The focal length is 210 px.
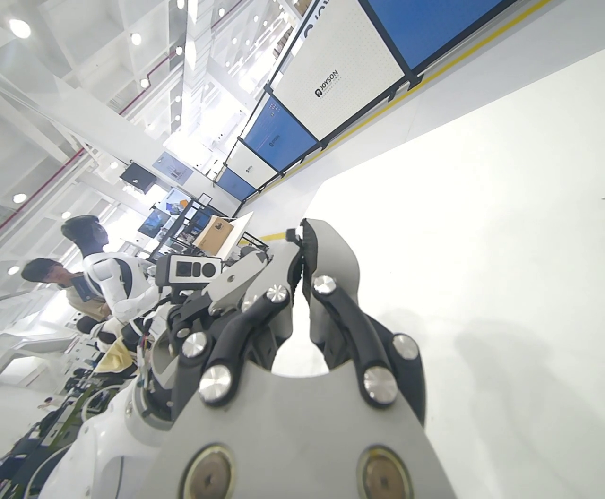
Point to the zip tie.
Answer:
[290,233]

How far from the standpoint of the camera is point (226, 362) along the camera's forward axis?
63 millimetres

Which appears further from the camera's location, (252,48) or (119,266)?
(252,48)

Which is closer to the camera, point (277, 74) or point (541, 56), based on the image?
point (541, 56)

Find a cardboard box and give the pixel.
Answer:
(218,230)

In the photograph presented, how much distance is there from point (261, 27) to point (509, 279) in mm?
6239

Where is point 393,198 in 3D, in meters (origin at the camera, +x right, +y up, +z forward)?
(0.138, 0.065, 0.390)

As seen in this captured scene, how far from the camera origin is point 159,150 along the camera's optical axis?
381.6 cm

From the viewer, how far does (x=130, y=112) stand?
3.96 meters

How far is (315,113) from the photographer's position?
2.61 meters

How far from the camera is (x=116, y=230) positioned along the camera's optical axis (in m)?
4.24

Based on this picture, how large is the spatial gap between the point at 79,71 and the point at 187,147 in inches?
75.53

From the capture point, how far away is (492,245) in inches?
8.86

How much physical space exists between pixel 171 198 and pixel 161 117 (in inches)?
81.80

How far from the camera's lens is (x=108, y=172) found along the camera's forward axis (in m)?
4.00

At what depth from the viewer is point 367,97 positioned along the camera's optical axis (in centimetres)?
224.3

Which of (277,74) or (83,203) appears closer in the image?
(277,74)

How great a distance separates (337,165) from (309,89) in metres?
0.90

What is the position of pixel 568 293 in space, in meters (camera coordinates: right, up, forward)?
(0.198, -0.048, 0.166)
